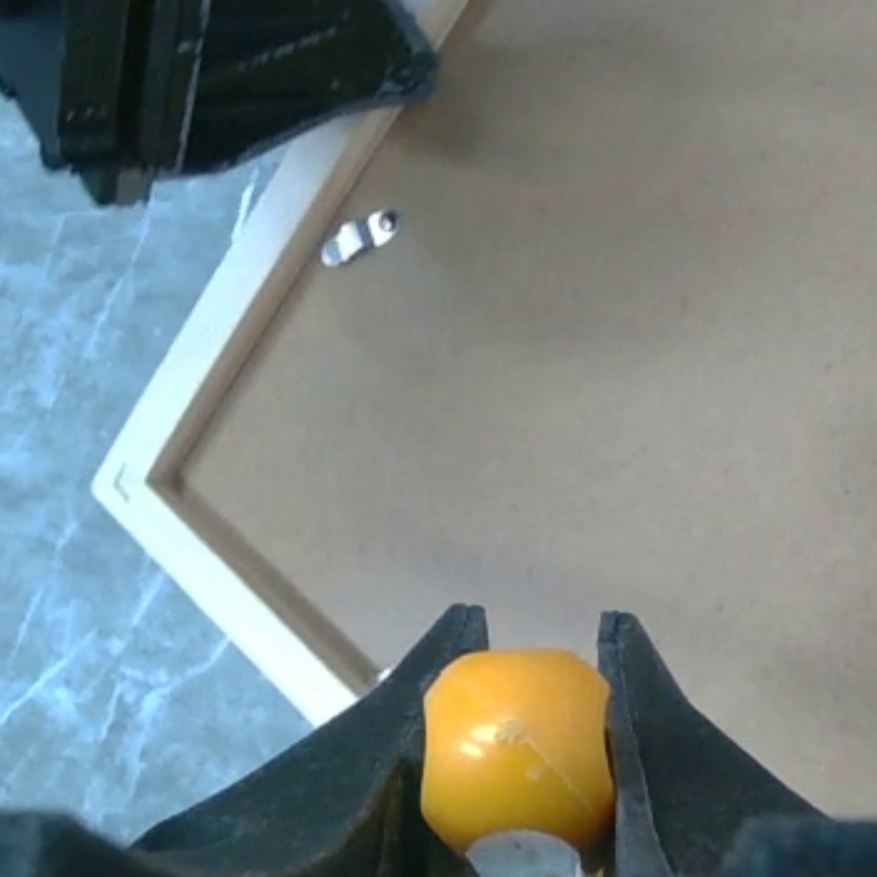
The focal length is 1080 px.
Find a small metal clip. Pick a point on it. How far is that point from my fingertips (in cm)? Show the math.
Where the fingertips would meet: pixel (543, 632), depth: about 14.9 cm
Small metal clip: pixel (365, 232), depth: about 27.8 cm
Forward = object depth - fingertip depth = 27.8 - 14.9 = 12.9 cm
Right of the fingertips: about -5.1 cm
Down from the fingertips: about -8.6 cm
Distance = sqrt(forward^2 + right^2 + down^2) = sqrt(12.9^2 + (-5.1)^2 + (-8.6)^2) = 16.3 cm
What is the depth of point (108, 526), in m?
0.320
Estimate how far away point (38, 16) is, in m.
0.178
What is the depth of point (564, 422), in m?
0.263
